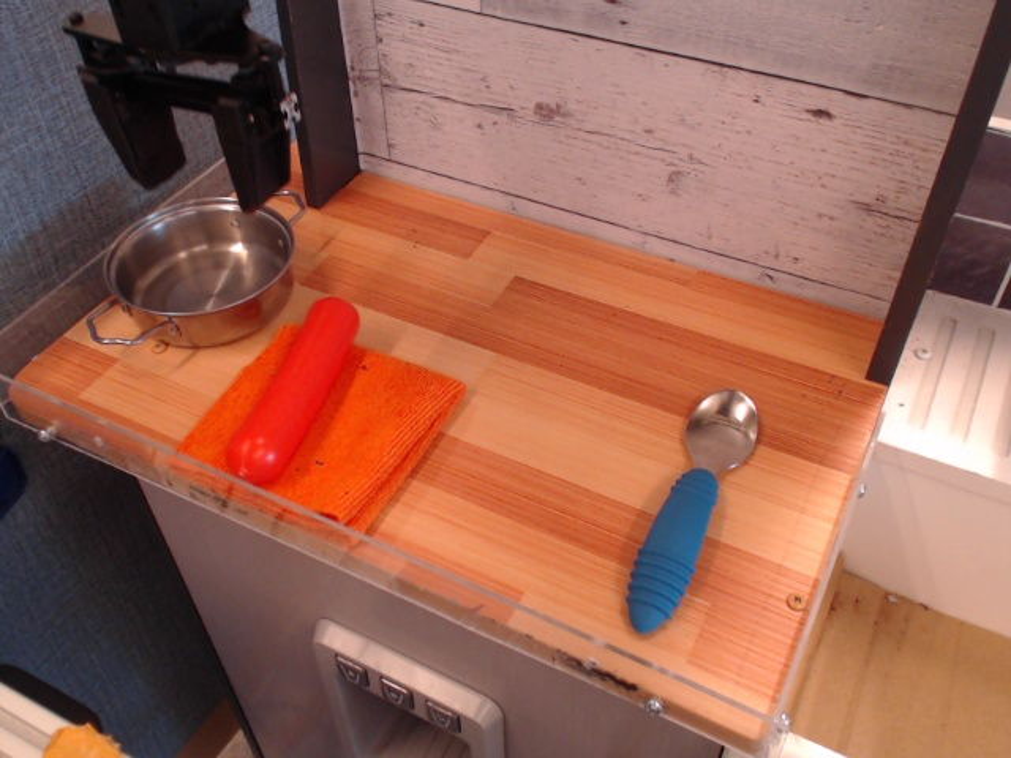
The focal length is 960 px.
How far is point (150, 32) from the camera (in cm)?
35.4
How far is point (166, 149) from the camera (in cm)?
41.6
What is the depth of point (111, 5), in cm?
35.4
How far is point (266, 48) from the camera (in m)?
0.353
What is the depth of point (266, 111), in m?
0.362
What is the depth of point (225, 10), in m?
0.371
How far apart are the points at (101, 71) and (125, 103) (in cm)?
1.4
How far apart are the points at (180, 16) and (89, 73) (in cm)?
5.8
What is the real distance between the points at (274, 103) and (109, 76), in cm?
7.8
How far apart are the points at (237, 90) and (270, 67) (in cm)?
1.7
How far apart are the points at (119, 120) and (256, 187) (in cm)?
6.5
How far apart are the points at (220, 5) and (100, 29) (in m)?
0.052
